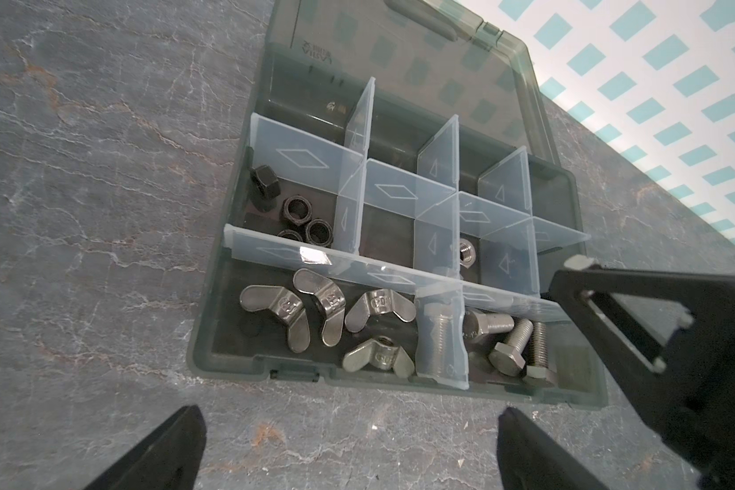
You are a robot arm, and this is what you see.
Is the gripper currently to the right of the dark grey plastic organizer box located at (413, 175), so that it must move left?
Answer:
no
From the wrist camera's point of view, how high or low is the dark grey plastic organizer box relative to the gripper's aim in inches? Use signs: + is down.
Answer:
-1.7
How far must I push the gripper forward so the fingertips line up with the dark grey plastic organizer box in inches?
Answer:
5.5
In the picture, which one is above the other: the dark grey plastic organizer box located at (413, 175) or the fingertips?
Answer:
the dark grey plastic organizer box located at (413, 175)
